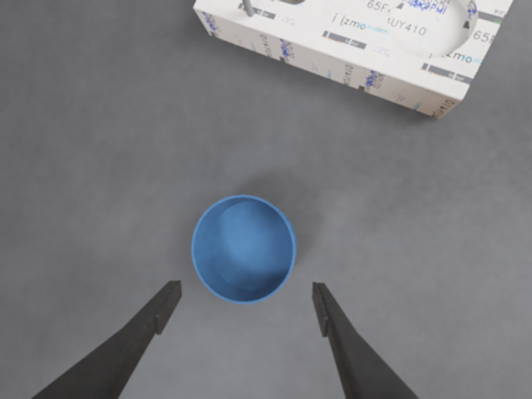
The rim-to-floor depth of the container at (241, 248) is 2 centimetres.
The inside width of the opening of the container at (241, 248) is 6 centimetres.
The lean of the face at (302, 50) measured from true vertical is 1 deg.
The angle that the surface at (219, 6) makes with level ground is 0 deg.
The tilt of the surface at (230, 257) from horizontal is 0 deg.
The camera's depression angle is 77 deg.
